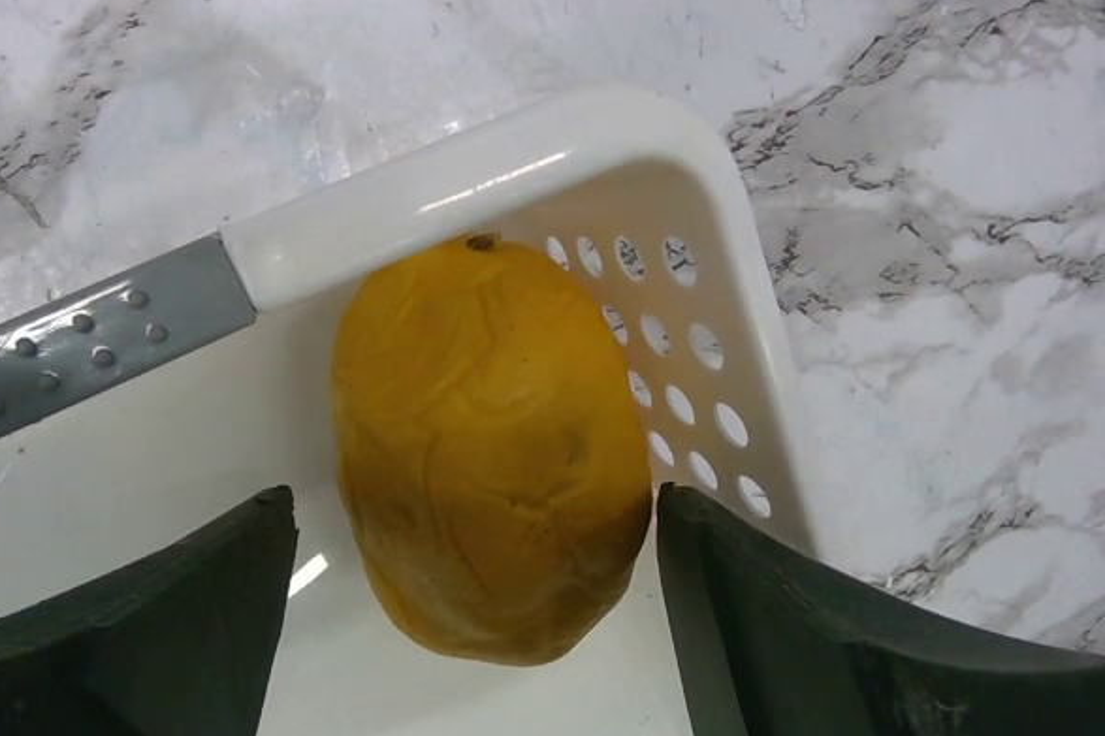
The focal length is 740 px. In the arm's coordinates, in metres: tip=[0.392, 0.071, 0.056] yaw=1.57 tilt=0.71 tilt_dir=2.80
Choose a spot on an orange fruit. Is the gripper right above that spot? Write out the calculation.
Orange fruit: pixel (484, 464)
Going straight down, the gripper lands at: (479, 508)
Error right in the image ≈ -0.006 m
Error up in the image ≈ 0.018 m
Image right, in the arm's axes = (cos(yaw), sin(yaw)) = (cos(1.57), sin(1.57)) = (0.001, 1.000)
Image up, in the arm's axes = (-sin(yaw), cos(yaw)) = (-1.000, 0.001)
Move = error right × image right + error up × image up = -0.006 × (0.001, 1.000) + 0.018 × (-1.000, 0.001) = (-0.018, -0.006) m
New position = tip + move = (0.392, 0.071) + (-0.018, -0.006) = (0.374, 0.065) m
Length of the move = √((-0.018)² + (-0.006)²) = 0.019 m
Lined up (within 0.02 m)? 0.019 < 0.02, so yes
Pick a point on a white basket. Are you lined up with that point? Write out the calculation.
White basket: pixel (465, 162)
Going straight down, the gripper lands at: (479, 508)
Error right in the image ≈ -0.012 m
Error up in the image ≈ 0.061 m
Image right, in the arm's axes = (cos(yaw), sin(yaw)) = (cos(1.57), sin(1.57)) = (0.001, 1.000)
Image up, in the arm's axes = (-sin(yaw), cos(yaw)) = (-1.000, 0.001)
Move = error right × image right + error up × image up = -0.012 × (0.001, 1.000) + 0.061 × (-1.000, 0.001) = (-0.061, -0.012) m
New position = tip + move = (0.392, 0.071) + (-0.061, -0.012) = (0.331, 0.059) m
Length of the move = √((-0.061)² + (-0.012)²) = 0.062 m
Lined up (within 0.02 m)? 0.062 ≥ 0.02, so no
